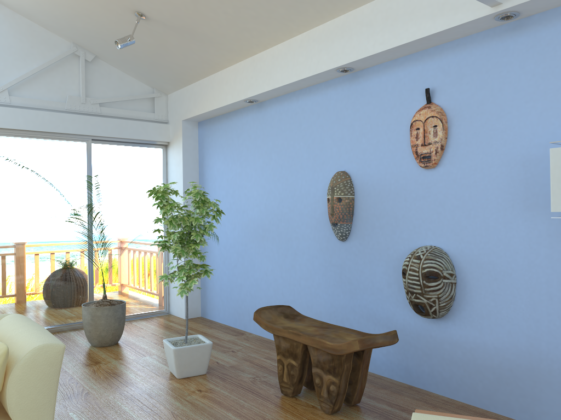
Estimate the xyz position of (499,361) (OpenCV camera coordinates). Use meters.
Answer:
(1.24, 0.86, 2.75)

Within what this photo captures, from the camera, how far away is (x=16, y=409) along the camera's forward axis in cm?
191

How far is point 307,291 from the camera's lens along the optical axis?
4.04m

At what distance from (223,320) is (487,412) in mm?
2918

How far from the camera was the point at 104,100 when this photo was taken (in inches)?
204

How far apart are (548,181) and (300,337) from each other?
1.63 m

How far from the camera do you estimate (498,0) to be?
253 centimetres

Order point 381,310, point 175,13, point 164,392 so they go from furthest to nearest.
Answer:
point 175,13 → point 381,310 → point 164,392

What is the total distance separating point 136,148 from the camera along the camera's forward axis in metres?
5.48

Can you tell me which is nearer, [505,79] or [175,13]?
[505,79]

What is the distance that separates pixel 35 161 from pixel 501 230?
13.9 feet

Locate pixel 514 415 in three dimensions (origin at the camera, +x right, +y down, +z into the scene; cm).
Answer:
(129, 114, 269)

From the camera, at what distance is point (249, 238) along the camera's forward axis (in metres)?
4.71

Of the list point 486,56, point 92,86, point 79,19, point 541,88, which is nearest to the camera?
point 541,88

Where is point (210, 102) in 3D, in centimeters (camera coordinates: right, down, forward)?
(-71, -108, 488)

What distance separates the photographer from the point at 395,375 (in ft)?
10.9

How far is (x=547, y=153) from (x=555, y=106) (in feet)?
0.81

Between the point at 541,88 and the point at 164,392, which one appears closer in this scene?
the point at 541,88

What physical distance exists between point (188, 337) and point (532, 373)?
2323 millimetres

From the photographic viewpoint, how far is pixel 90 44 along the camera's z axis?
493cm

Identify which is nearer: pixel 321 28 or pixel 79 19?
pixel 321 28

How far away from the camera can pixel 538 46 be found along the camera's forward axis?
2.57m

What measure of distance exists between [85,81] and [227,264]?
244 cm
